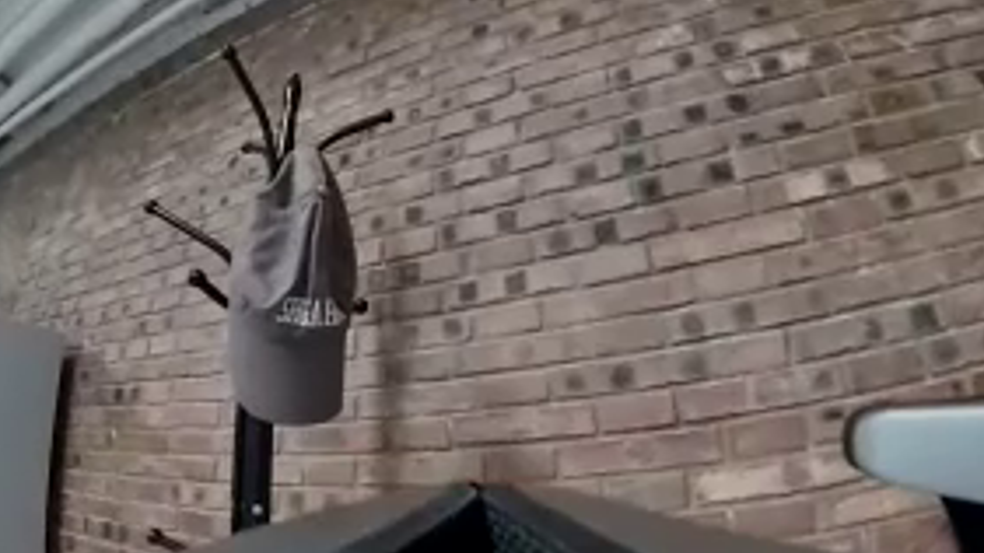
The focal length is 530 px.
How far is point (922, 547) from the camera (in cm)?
53.8
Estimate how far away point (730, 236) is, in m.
0.80
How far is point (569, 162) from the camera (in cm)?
95.4
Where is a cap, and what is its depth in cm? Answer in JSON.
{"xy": [295, 253], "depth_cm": 49.2}
